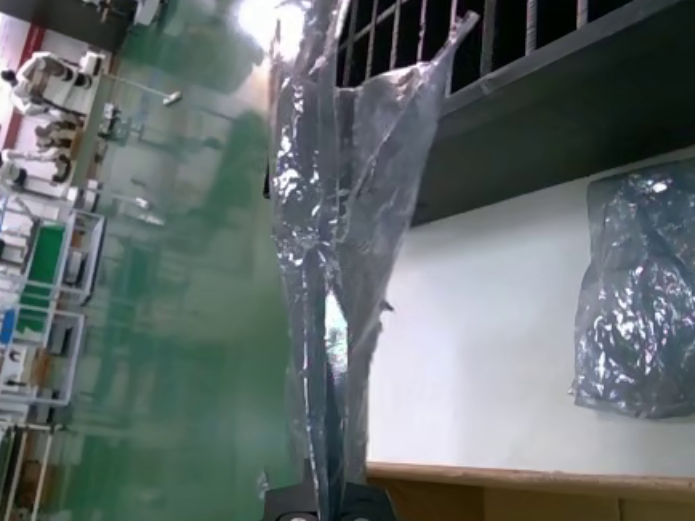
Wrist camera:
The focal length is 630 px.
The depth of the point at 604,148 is 45 cm.
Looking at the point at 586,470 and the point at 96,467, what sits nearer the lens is the point at 586,470.
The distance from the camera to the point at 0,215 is 592 cm.
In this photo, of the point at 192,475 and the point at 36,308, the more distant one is the point at 36,308.
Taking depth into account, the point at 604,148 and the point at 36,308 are 623 cm apart.
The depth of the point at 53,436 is 572 cm.
